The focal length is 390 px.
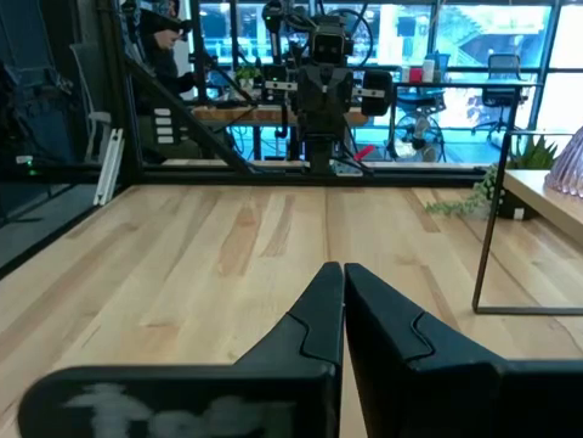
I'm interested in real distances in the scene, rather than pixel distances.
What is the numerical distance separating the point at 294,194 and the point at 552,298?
0.438 m

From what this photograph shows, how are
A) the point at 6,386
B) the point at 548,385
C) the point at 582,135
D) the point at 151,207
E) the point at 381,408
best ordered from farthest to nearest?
the point at 151,207
the point at 6,386
the point at 582,135
the point at 381,408
the point at 548,385

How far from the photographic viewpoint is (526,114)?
4.500 metres

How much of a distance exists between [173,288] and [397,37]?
4635 mm

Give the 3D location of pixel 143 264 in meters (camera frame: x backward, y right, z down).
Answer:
(-0.491, -0.179, 0.055)

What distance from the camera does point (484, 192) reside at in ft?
1.970

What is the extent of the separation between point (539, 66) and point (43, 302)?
17.341 ft

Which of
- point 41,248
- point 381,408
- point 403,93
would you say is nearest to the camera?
point 381,408

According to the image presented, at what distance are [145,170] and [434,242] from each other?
1.837 ft

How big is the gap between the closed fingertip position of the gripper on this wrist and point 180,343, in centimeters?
28.8

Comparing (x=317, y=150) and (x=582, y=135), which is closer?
(x=582, y=135)

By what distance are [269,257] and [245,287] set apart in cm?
7.1

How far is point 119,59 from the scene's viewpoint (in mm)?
692

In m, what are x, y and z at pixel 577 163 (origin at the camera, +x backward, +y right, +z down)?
(-0.270, 0.205, -0.040)

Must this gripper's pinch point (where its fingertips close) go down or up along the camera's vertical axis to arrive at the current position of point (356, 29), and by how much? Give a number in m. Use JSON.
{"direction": "up", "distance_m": 0.305}

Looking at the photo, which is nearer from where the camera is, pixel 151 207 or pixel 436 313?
pixel 436 313

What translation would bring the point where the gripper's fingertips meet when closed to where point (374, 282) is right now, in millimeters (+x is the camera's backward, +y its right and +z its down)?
(18, 3, -3)

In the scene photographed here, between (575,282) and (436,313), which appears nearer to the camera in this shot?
(436,313)

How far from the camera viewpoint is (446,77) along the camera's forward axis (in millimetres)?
4459

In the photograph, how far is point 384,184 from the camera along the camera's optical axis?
0.751 metres

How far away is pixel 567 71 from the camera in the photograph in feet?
13.846

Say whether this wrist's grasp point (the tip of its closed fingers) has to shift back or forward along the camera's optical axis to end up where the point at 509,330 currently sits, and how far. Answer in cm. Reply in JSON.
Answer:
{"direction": "forward", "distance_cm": 25.2}

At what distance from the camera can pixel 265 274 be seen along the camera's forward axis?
0.464 m

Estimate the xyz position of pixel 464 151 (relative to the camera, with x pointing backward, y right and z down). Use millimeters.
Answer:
(-4251, 1912, -744)

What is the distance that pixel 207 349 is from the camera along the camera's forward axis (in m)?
0.349

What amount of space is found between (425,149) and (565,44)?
2.327 m

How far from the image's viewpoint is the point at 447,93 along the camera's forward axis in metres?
4.484
